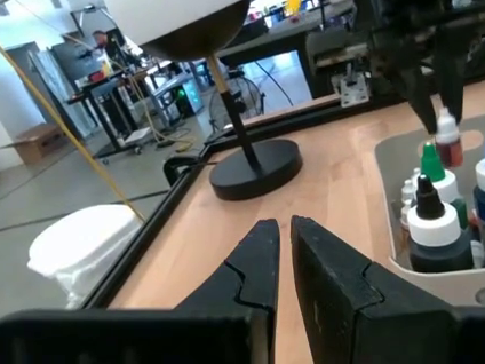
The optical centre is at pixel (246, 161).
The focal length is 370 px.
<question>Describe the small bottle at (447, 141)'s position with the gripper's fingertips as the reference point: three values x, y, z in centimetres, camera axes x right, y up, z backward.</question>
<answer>(14.3, 3.5, -17.1)</answer>
